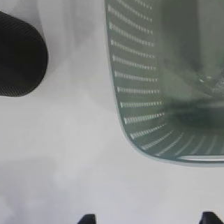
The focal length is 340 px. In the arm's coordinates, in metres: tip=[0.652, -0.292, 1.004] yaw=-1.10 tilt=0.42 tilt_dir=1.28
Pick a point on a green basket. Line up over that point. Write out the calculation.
Green basket: at (134, 128)
Where the gripper would land: (193, 167)
Gap right in the picture: about -0.047 m
Gap up in the picture: about 0.023 m
Picture right, in the arm's axes = (cos(yaw), sin(yaw)) = (cos(-1.10), sin(-1.10)) = (0.454, -0.891)
Picture up, in the arm's axes = (-sin(yaw), cos(yaw)) = (0.891, 0.454)
Move = gap right * picture right + gap up * picture up = -0.047 * (0.454, -0.891) + 0.023 * (0.891, 0.454) = (-0.001, 0.052) m
Goal = tip + move = (0.652, -0.292) + (-0.001, 0.052) = (0.651, -0.240) m
Distance to move = sqrt((-0.001)^2 + 0.052^2) = 0.052 m
Lined up already (within 0.02 m)? 0.052 >= 0.02, so no
